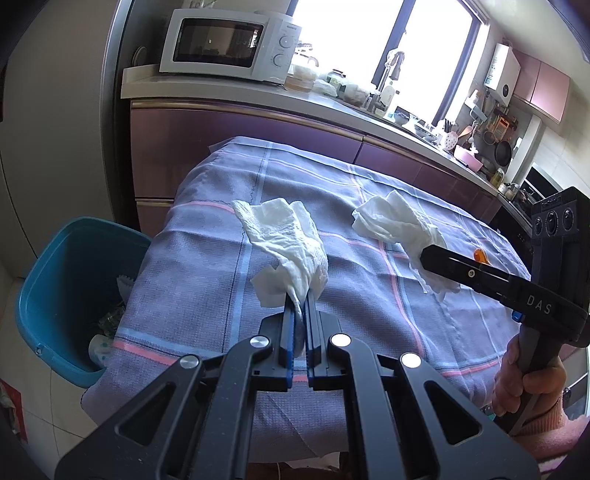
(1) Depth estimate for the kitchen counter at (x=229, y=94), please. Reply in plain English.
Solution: Looking through the camera, the kitchen counter at (x=229, y=94) is about 47.6 centimetres away.
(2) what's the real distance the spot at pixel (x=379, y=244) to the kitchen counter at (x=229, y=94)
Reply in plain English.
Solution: The kitchen counter at (x=229, y=94) lies at a distance from the spot at pixel (x=379, y=244) of about 50.6 centimetres.
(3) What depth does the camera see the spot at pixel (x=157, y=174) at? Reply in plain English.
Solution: Looking through the camera, the spot at pixel (x=157, y=174) is about 56.0 centimetres away.
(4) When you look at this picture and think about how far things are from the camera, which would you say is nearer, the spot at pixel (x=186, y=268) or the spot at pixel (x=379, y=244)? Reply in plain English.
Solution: Of the spot at pixel (x=186, y=268) and the spot at pixel (x=379, y=244), the lower depth value goes to the spot at pixel (x=186, y=268).
